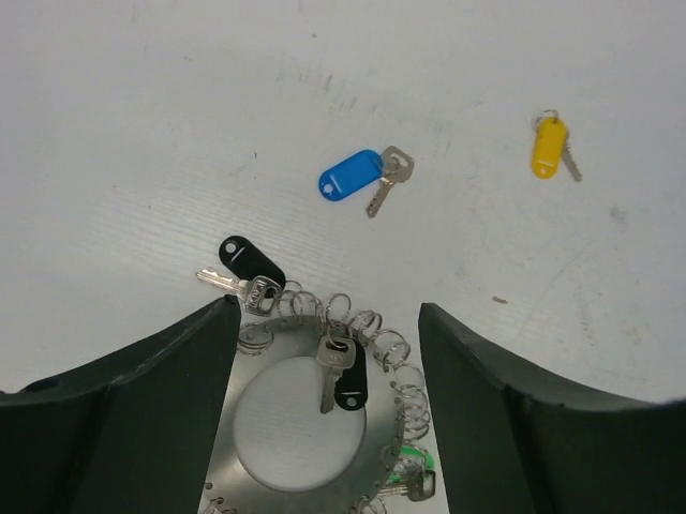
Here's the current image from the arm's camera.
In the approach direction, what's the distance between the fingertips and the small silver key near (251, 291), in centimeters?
I'd say 7.2cm.
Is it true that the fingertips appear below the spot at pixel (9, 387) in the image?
No.
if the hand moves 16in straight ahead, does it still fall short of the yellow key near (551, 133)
no
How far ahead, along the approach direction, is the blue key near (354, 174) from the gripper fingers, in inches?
Approx. 5.7in.
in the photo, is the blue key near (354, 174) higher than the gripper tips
Yes.
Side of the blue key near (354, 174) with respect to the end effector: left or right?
Confirmed: right.
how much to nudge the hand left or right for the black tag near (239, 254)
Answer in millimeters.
Approximately 60mm to the left.
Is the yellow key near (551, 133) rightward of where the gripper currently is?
yes
